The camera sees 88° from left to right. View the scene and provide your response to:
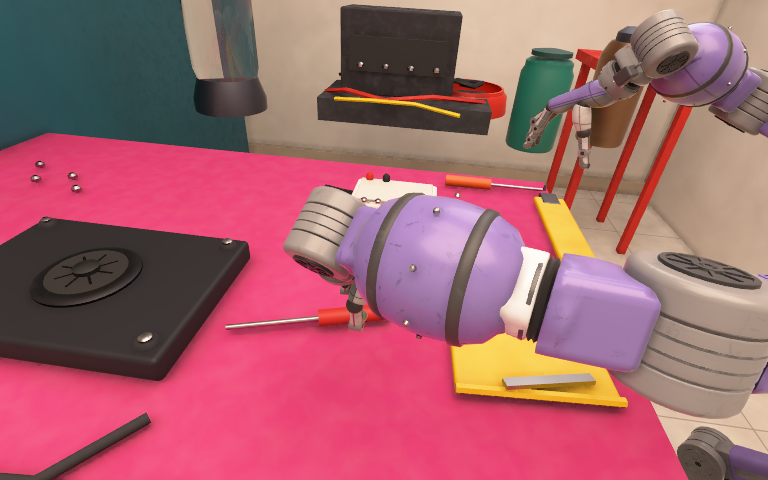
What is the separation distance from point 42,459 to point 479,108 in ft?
5.555

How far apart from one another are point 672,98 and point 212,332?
0.864 meters

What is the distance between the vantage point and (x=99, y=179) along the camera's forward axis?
3.896ft

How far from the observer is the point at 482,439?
0.569 m

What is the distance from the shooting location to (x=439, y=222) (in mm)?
289

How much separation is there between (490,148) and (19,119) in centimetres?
264.3

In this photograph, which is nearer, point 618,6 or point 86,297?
point 86,297

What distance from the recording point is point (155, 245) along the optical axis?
0.837 meters

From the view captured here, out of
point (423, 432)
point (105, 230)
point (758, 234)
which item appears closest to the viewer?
point (423, 432)

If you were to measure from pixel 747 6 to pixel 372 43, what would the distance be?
2124mm

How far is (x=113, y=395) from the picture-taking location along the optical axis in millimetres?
597

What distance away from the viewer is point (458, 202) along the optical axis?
31.0 cm

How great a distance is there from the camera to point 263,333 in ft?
2.344

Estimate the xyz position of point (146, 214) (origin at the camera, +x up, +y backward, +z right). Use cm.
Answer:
(6.6, -103.5, -61.4)

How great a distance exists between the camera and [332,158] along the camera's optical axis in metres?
3.173

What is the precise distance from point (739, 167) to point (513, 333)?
256.8cm

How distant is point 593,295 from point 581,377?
0.457 m

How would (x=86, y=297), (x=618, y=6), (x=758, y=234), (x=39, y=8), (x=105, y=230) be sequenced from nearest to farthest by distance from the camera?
(x=86, y=297)
(x=105, y=230)
(x=39, y=8)
(x=758, y=234)
(x=618, y=6)

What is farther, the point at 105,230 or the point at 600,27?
the point at 600,27

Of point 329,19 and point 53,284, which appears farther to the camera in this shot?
point 329,19

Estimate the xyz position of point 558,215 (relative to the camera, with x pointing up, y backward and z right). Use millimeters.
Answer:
(68, -1109, 484)

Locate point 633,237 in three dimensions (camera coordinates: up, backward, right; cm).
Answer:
(1.6, -248.6, 155.0)

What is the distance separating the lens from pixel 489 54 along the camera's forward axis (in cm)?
267.7
